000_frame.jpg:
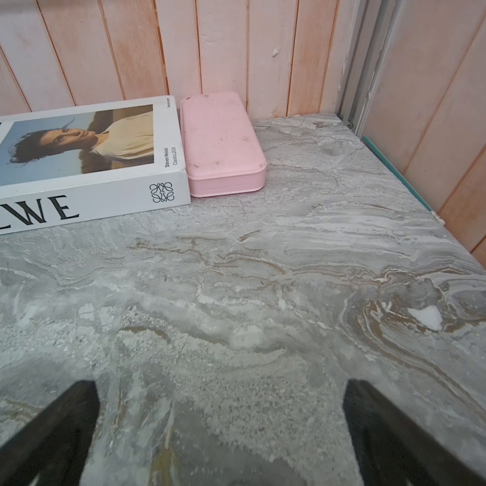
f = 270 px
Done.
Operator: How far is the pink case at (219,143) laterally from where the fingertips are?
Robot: 0.7 centimeters to the left.
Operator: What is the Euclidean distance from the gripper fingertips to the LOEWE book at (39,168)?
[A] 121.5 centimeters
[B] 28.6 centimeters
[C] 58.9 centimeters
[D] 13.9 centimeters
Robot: [B]
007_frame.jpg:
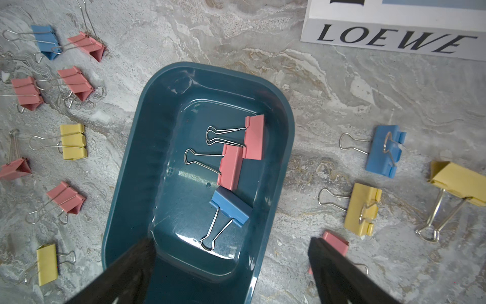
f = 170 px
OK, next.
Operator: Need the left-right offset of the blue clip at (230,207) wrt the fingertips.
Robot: 0.6 centimeters to the left.
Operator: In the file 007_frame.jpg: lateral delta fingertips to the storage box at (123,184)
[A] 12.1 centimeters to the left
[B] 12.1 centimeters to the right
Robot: [A]
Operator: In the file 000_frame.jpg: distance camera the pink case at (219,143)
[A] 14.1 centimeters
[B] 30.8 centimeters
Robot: [B]
